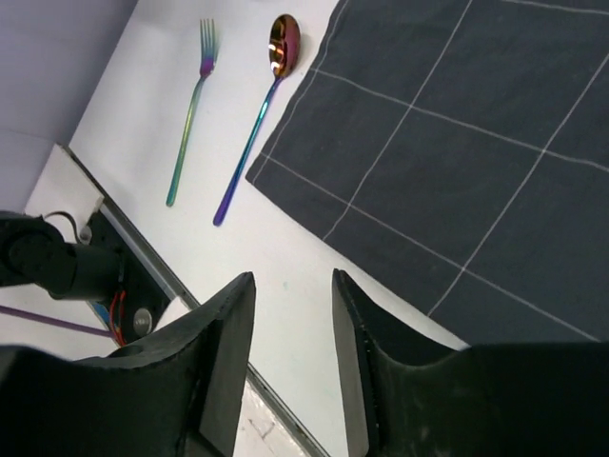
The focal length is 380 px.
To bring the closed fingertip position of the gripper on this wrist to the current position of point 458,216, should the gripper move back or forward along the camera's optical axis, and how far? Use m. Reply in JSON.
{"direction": "forward", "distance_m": 0.103}

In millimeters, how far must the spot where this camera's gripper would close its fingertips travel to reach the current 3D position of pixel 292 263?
171

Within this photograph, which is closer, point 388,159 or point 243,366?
point 243,366

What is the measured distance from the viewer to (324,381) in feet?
0.938

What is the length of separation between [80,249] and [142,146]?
15.2 centimetres

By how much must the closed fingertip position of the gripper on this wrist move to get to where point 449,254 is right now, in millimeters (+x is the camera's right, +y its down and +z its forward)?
(101, -4, 102)

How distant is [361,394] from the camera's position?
7.6cm

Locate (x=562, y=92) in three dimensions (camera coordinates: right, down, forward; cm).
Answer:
(15.7, -8.5, 22.8)

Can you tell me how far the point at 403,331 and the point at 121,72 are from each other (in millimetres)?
581

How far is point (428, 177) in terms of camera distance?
267 millimetres

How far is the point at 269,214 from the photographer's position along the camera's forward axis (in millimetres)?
341

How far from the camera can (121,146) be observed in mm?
497

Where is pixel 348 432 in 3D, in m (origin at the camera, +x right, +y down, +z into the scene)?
(0.011, 0.055, 0.101)

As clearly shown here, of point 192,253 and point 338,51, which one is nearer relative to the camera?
point 338,51

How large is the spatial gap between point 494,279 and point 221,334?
199mm

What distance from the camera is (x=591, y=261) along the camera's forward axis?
0.208m

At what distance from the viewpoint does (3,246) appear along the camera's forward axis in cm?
32.4

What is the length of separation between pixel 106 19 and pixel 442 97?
1.732 ft

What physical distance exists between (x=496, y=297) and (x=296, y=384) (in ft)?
0.537

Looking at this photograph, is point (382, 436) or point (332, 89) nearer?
point (382, 436)

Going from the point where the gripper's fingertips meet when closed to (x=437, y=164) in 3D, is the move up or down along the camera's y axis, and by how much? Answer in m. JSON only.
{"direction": "up", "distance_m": 0.066}

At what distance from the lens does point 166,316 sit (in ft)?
1.271

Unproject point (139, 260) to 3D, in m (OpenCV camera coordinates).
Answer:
(-0.191, 0.033, 0.430)

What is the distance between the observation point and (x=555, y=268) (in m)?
0.217

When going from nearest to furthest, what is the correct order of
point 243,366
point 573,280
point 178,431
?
point 178,431, point 243,366, point 573,280

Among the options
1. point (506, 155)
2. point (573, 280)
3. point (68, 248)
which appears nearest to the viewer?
point (573, 280)

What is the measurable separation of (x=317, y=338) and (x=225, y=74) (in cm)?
29.3
